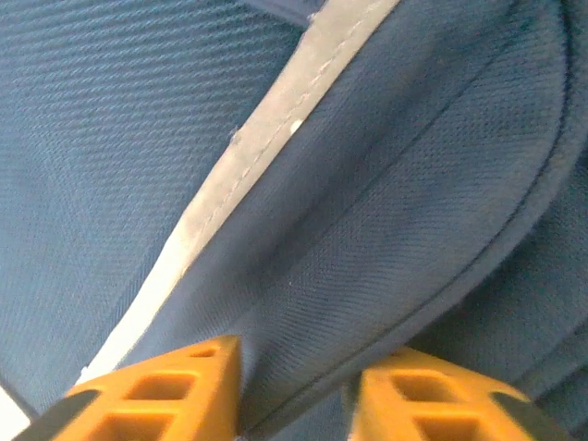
How far away from the viewer does the spot at x=156, y=128 sit?
(A) 9.0 cm (B) 12.6 cm (C) 17.8 cm (D) 25.1 cm
(A)
What's the straight distance from the spot at x=113, y=384 over to the spot at x=156, y=128?
(A) 3.9 cm (B) 2.6 cm (C) 5.8 cm
(C)
I need to know if the spot at x=455, y=212 is closer than 12 cm to the camera.
(A) No (B) Yes
(B)
I'd like the distance from the camera to the spot at x=321, y=81.
(A) 7.6 cm (B) 24.3 cm (C) 13.6 cm
(A)
Say how far the spot at x=365, y=177 is from the spot at x=517, y=130.
(A) 14.0 cm (B) 2.9 cm (C) 6.4 cm (D) 1.3 cm
(B)
Where along the depth axis is the spot at x=365, y=177, counting from the camera?
(A) 7.9 cm (B) 2.3 cm (C) 1.2 cm (D) 4.2 cm
(A)
Camera distance of the spot at x=517, y=130?
(A) 6.5 cm (B) 12.5 cm (C) 24.2 cm
(A)
